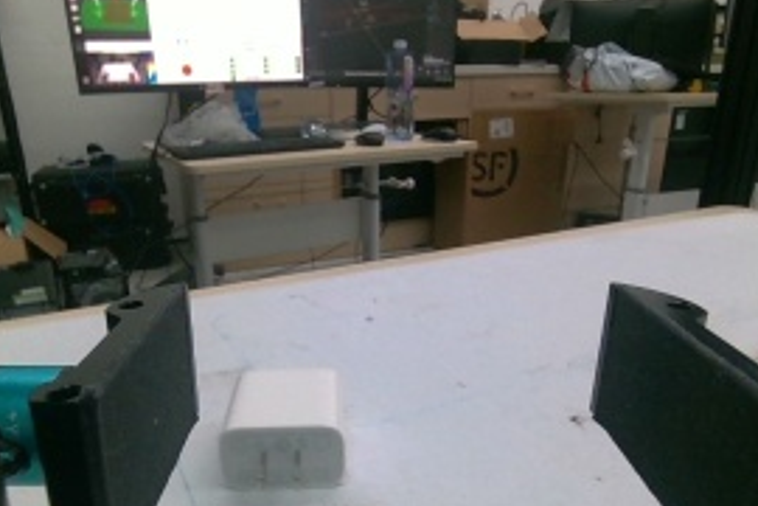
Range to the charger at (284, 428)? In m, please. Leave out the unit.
0.225

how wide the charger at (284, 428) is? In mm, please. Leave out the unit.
42

